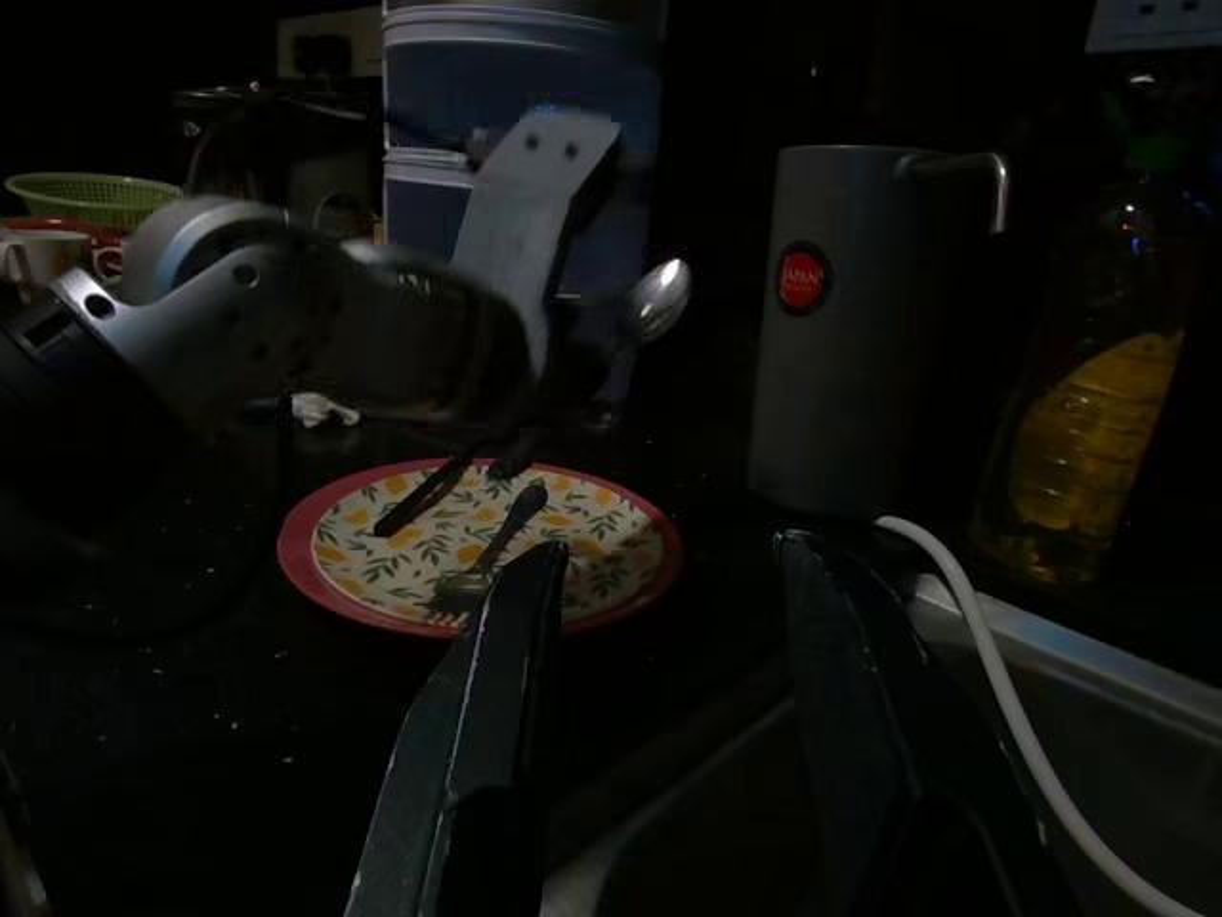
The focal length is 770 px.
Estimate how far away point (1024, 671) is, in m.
0.45
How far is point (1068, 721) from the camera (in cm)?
43.1
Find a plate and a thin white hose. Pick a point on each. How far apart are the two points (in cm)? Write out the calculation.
Plate: pixel (375, 581), depth ≈ 39.9 cm
Thin white hose: pixel (1117, 870), depth ≈ 38.6 cm
Offset in the image plane ≈ 40.6 cm
Depth offset = 39.9 − 38.6 = 1.3 cm
Distance = √(offset in the image plane² + depth offset²) = √(40.6² + 1.3²) = 40.6 cm
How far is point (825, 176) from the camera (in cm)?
47.7
